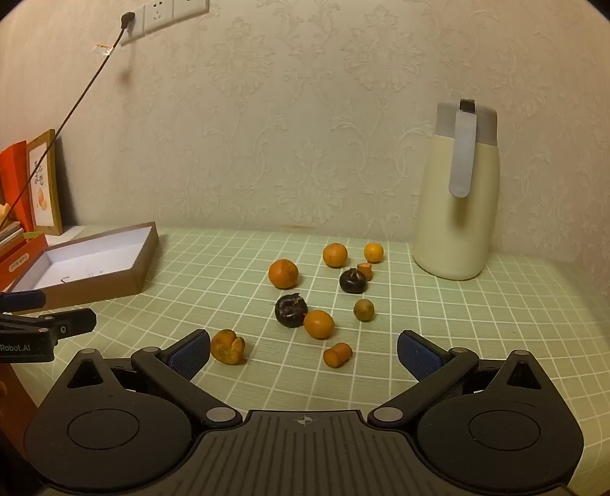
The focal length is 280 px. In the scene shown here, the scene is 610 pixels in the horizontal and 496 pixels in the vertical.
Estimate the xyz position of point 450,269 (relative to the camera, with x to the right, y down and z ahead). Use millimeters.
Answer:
(218, 7, 392)

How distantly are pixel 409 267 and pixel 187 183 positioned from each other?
1.593 ft

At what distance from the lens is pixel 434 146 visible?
348 millimetres

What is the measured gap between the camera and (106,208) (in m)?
0.658

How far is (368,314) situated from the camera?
325 mm

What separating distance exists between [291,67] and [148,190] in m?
0.437

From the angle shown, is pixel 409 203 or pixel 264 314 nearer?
pixel 264 314

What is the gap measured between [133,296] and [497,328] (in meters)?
0.528

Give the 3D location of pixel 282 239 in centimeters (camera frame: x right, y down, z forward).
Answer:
(-4.4, -4.8, 53.3)

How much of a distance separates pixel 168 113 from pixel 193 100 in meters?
0.070

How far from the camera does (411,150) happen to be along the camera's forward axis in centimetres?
44.6

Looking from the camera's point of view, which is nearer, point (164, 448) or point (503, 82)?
point (164, 448)

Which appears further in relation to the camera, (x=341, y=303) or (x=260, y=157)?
(x=260, y=157)

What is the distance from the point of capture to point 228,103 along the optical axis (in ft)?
1.538

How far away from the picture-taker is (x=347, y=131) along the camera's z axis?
0.456 metres

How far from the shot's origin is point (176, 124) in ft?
1.664

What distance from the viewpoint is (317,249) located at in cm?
49.4

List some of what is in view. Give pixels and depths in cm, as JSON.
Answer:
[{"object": "lumpy orange fruit", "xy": [228, 347], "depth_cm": 26.9}, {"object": "round orange", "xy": [318, 324], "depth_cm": 30.3}, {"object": "dark fruit", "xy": [291, 310], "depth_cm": 32.7}, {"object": "box", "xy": [95, 263], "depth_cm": 47.2}]
